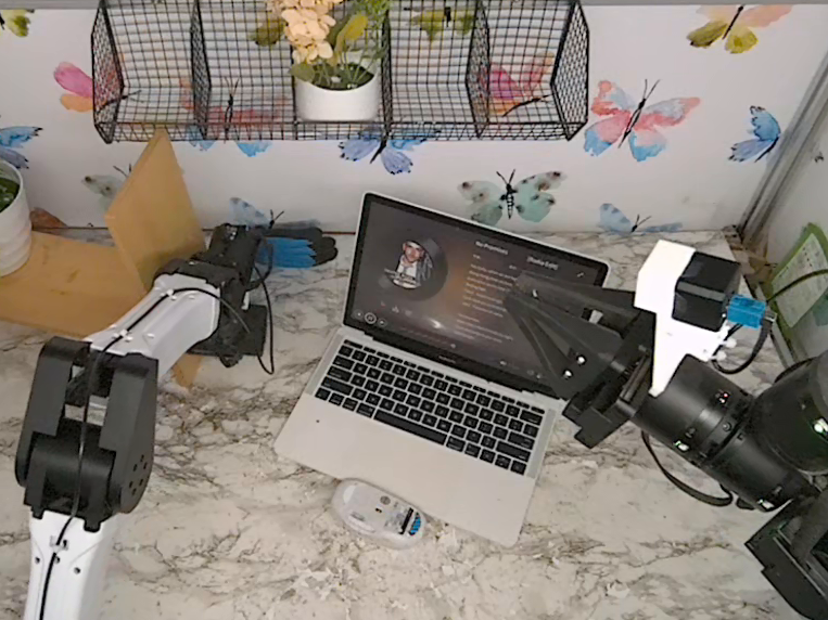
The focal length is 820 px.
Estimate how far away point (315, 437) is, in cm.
101.1
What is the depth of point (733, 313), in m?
0.439
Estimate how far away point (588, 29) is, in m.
0.900
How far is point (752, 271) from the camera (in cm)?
120.6
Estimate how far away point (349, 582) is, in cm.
89.9
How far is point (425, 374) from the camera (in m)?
1.065
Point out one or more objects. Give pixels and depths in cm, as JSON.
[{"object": "white wireless mouse", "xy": [366, 506], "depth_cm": 92.2}, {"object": "white pot peach flowers", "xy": [338, 40], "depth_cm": 87.9}]
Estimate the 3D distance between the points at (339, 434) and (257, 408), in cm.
11.0
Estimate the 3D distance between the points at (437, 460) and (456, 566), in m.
0.131
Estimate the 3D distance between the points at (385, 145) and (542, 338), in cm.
66.1
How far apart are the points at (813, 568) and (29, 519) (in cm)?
53.9
